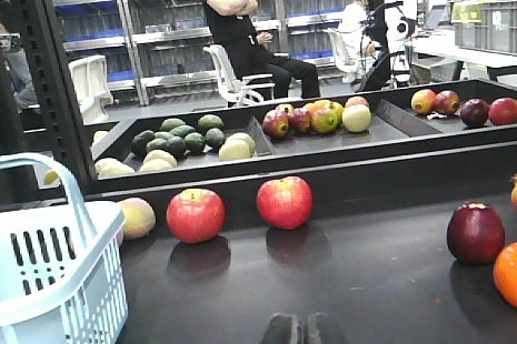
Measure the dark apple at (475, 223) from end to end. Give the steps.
True size: about 8.1 cm
Edges: (475, 202), (475, 263)
Size in pixels = 263 - 202 = 61 px
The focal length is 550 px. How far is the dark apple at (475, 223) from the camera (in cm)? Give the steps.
Depth = focal length * true size / size in pixels = 550 * 8.1 / 61 = 73.0 cm
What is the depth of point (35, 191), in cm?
108.6
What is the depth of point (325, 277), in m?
0.759
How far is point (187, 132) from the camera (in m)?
1.630
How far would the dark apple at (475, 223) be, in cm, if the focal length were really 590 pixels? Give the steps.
Depth = focal length * true size / size in pixels = 590 * 8.1 / 61 = 78.3 cm
